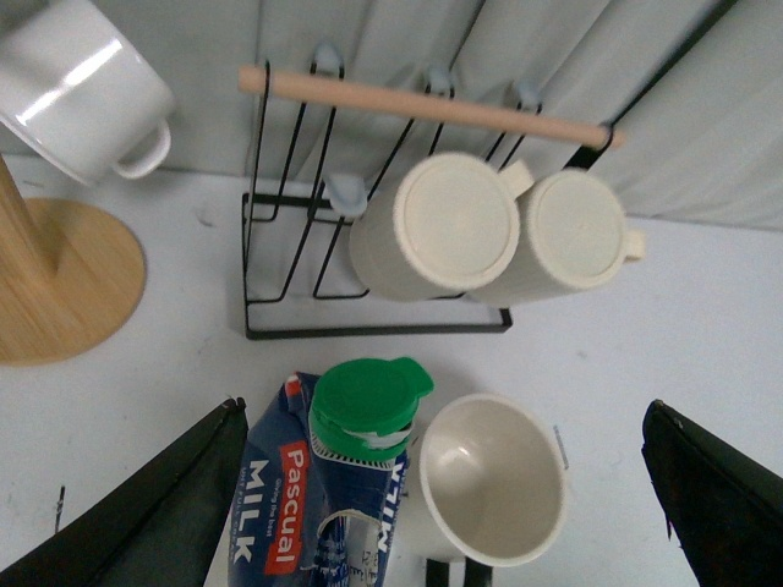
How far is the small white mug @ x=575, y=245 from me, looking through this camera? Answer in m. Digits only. 0.285
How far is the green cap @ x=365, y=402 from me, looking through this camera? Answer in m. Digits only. 0.139
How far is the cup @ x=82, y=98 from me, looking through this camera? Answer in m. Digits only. 0.226
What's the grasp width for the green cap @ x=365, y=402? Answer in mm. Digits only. 29
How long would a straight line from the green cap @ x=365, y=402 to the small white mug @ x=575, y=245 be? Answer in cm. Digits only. 19.6
